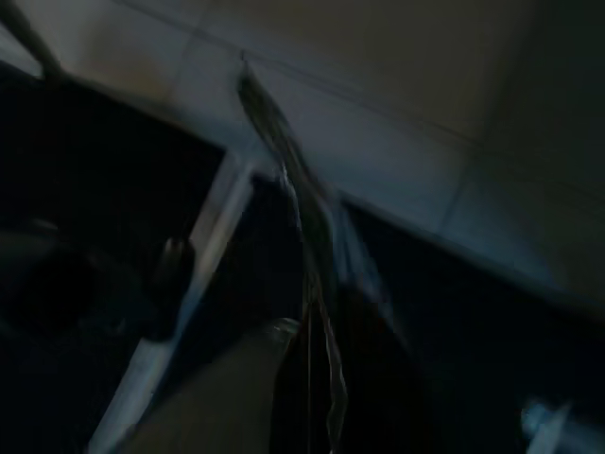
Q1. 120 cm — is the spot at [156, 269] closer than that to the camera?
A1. yes

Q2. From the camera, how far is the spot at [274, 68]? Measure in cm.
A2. Approximately 76.5 cm.

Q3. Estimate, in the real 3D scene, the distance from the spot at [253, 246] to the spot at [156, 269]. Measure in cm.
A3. Roughly 19.1 cm in a straight line.

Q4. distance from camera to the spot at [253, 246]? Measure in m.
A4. 0.717 m or so.

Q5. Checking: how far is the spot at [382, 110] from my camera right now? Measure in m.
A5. 0.751 m, roughly.

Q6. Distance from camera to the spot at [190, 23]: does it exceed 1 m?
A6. no

